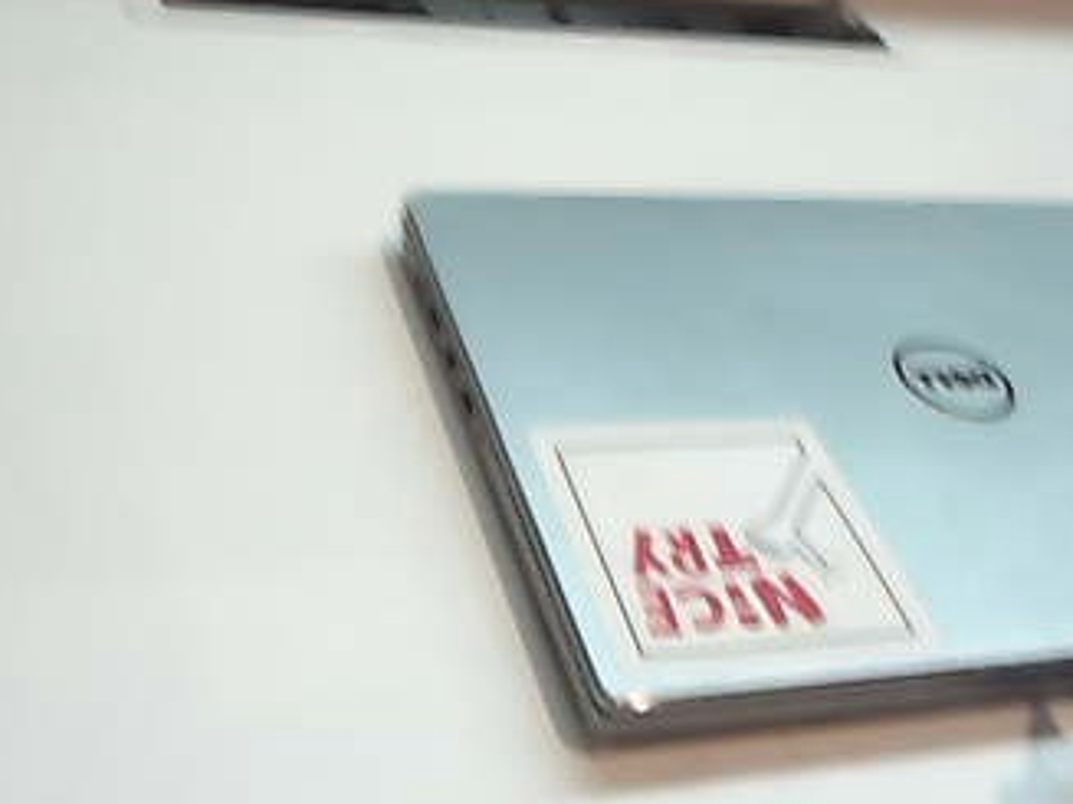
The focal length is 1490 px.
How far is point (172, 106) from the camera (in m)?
0.575
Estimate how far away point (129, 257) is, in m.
0.486
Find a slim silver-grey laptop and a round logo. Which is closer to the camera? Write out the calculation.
Slim silver-grey laptop: pixel (821, 454), depth ≈ 43.8 cm
Round logo: pixel (959, 382), depth ≈ 48.4 cm
Compare the depths: 43.8 < 48.4
Closer: slim silver-grey laptop
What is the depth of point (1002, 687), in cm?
38.9
